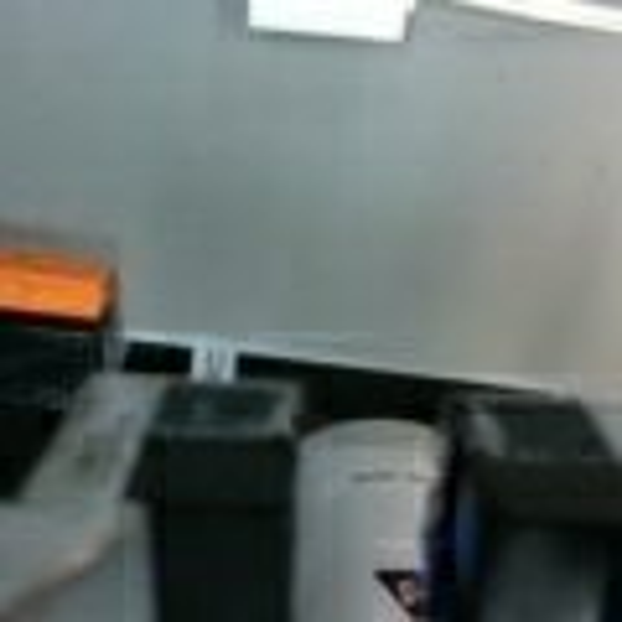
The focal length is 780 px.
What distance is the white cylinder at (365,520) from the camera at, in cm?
About 36.0 centimeters
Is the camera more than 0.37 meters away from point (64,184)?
Nope
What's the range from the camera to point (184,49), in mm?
About 245 millimeters
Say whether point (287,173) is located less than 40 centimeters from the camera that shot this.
Yep
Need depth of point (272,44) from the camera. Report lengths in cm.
About 24.5 centimeters
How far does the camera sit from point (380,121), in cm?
About 25.5 centimeters
